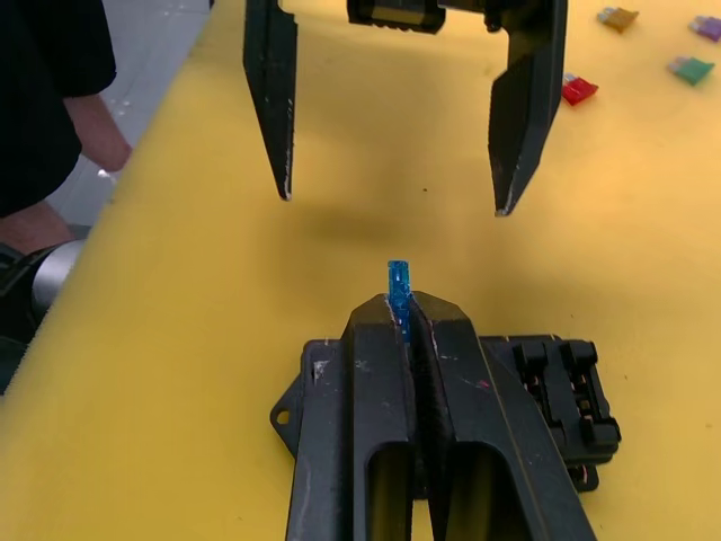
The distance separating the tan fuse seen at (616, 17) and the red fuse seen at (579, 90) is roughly 0.073 meters.
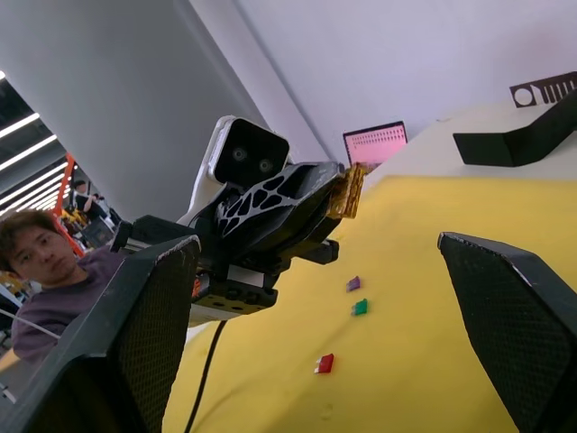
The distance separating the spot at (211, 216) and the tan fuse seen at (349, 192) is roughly 0.087 meters.
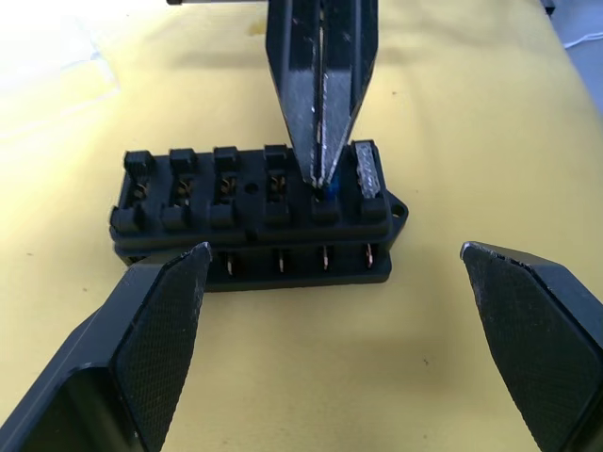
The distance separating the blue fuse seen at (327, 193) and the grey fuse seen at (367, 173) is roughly 0.014 meters.
